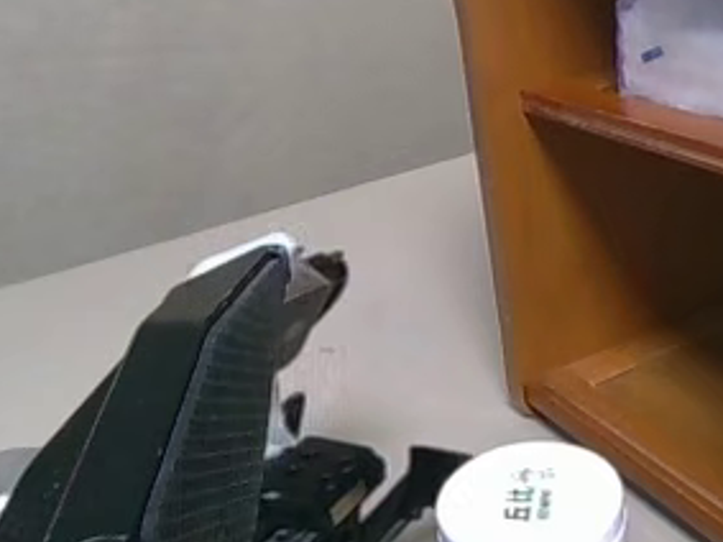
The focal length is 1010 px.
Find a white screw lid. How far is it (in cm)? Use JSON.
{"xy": [532, 515], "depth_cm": 27.2}
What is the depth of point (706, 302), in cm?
49.9
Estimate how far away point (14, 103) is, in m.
1.034
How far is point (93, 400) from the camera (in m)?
0.078
